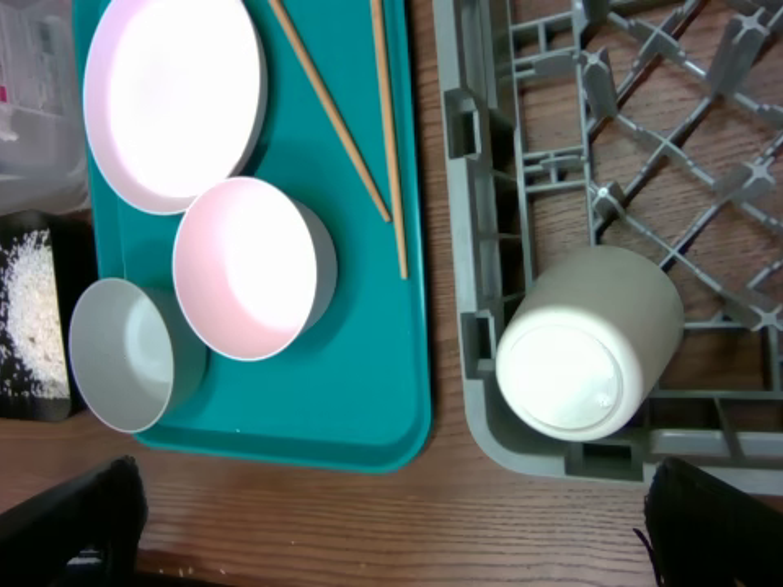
Because of the white cup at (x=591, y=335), which side of the frame is the safe lane, right or left?
a: right
b: left
b: left
What sign is the white cup's horizontal offset from centre if leftward counts as positive, positive or negative?
a: positive
b: negative
b: negative
